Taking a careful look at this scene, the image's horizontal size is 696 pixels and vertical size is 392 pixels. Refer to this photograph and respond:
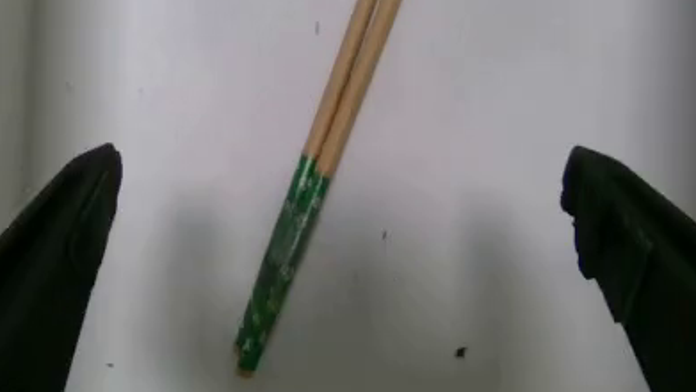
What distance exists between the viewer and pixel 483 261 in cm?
20.3

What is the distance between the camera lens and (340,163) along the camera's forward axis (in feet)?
0.641

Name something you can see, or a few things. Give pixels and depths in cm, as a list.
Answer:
- chopsticks (351, 70): 19.5 cm

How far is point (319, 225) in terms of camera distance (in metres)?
0.195

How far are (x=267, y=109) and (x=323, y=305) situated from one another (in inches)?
2.69

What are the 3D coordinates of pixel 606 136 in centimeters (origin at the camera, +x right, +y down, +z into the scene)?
(8.9, -2.1, 20.7)

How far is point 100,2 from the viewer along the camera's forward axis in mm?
188

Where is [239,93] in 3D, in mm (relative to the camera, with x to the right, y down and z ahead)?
(-37, -34, 192)

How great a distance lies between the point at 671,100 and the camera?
210mm

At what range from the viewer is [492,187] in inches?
7.98

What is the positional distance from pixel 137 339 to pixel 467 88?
14.0 centimetres

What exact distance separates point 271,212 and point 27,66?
9.7 centimetres

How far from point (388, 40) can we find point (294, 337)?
10.5cm

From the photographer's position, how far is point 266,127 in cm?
19.3

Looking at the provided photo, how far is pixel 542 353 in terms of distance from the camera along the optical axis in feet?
0.675

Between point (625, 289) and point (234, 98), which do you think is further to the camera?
point (234, 98)

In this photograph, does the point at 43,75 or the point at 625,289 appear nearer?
the point at 625,289
